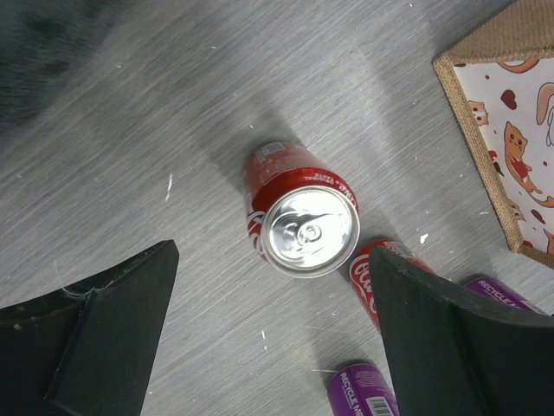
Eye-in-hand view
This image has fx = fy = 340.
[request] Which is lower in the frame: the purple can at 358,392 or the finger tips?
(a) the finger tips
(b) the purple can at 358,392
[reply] b
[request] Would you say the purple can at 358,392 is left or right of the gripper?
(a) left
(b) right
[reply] b
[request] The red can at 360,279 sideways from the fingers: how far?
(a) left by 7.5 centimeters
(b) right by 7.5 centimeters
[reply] b
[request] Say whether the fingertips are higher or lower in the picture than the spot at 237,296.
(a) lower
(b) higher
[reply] b
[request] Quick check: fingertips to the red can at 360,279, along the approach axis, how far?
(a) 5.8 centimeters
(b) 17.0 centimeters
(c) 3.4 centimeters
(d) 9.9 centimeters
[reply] a
